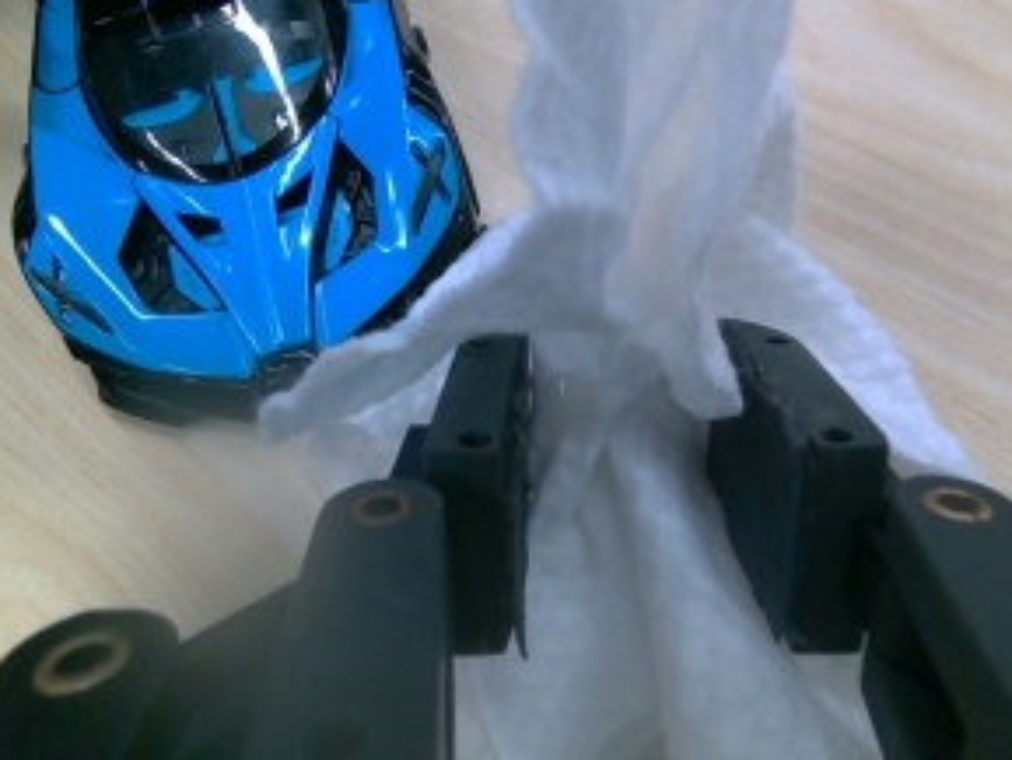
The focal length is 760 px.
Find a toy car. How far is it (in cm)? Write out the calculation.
Pixel: (236, 166)
Edges: (26, 173), (467, 173)
Size in pixels = 467 - 26 = 441 px
True size ≈ 6.6 cm
Depth = focal length * true size / size in pixels = 760 * 6.6 / 441 = 11.4 cm
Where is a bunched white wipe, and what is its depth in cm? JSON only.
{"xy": [656, 236], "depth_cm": 10.4}
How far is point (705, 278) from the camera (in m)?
0.102
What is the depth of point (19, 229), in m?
0.109
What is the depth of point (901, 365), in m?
0.105
